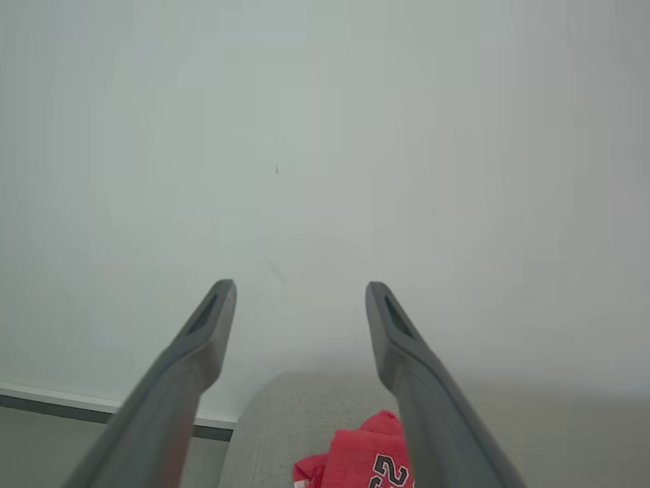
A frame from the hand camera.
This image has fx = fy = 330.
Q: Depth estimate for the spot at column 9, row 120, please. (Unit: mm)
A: 466 millimeters
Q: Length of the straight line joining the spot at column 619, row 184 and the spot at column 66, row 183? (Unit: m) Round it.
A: 0.81 meters
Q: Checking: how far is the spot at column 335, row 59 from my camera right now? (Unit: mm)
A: 440 millimeters
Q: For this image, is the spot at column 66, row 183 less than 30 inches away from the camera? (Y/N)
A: Y
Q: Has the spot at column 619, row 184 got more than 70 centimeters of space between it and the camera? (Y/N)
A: N
